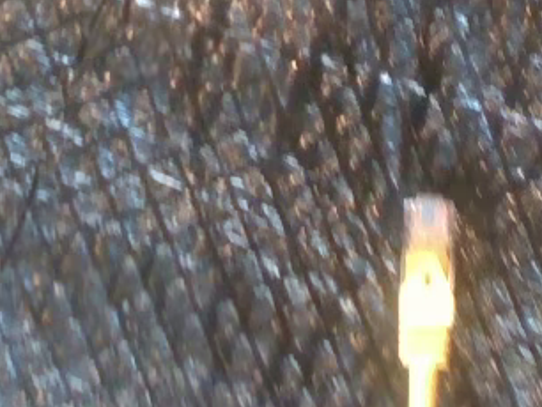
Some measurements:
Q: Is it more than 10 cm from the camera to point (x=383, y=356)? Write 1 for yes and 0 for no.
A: 1
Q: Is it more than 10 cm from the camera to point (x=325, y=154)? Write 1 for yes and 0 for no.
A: 1
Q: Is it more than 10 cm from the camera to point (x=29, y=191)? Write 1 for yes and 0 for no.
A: 1
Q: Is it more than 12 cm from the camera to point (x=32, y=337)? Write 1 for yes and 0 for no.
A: 1
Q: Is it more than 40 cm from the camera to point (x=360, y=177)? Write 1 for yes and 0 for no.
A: 0
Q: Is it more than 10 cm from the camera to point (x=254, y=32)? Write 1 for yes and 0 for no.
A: 1
